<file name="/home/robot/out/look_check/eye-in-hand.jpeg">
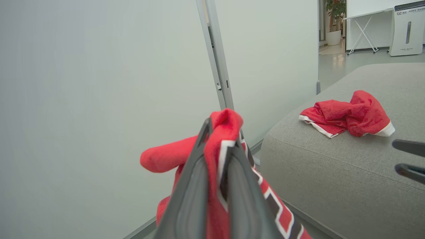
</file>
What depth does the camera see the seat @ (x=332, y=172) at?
Maybe 0.381 m.

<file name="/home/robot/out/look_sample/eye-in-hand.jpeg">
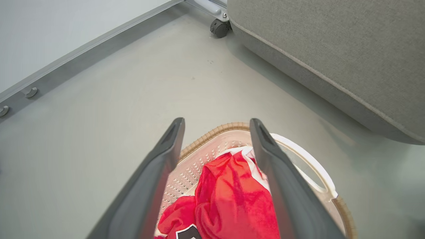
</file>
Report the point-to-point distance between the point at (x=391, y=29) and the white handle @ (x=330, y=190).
Roughly 0.236 m.

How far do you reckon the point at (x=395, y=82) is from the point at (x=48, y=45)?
I get 0.702 m.

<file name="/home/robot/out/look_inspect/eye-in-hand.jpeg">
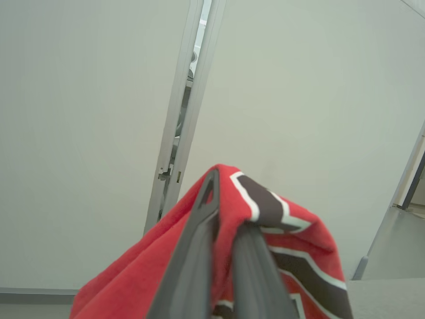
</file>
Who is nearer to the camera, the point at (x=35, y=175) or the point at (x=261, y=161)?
The point at (x=35, y=175) sits closer.

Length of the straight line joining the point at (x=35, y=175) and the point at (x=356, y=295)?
Straight line: 0.791 m.

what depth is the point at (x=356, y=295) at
Roughly 0.450 m from the viewpoint.

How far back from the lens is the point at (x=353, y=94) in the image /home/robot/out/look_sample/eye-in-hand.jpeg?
It's roughly 0.302 m from the lens.

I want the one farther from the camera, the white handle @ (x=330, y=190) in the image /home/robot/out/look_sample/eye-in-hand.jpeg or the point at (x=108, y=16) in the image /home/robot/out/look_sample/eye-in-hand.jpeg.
The point at (x=108, y=16) in the image /home/robot/out/look_sample/eye-in-hand.jpeg, by depth.

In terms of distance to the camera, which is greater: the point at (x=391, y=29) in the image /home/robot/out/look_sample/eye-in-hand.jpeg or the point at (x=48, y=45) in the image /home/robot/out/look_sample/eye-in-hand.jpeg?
The point at (x=48, y=45) in the image /home/robot/out/look_sample/eye-in-hand.jpeg sits farther back.

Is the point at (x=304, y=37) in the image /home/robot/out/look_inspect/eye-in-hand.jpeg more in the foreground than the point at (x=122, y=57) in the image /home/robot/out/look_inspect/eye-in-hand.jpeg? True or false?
False.

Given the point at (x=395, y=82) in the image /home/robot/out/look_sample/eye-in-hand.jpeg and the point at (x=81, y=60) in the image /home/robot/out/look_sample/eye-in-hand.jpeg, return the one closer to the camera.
The point at (x=395, y=82) in the image /home/robot/out/look_sample/eye-in-hand.jpeg, it seems.

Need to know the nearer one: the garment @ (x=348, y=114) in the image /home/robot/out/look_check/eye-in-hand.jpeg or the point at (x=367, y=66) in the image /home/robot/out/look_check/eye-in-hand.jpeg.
The garment @ (x=348, y=114) in the image /home/robot/out/look_check/eye-in-hand.jpeg is in front.

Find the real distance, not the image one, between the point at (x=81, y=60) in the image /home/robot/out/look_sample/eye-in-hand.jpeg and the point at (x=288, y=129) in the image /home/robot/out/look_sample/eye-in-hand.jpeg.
~0.634 m

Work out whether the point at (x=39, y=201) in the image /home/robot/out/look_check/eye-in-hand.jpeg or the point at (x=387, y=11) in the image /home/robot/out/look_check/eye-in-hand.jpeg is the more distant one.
The point at (x=387, y=11) in the image /home/robot/out/look_check/eye-in-hand.jpeg lies farther out.

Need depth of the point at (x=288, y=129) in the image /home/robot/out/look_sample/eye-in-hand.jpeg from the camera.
0.390 m.

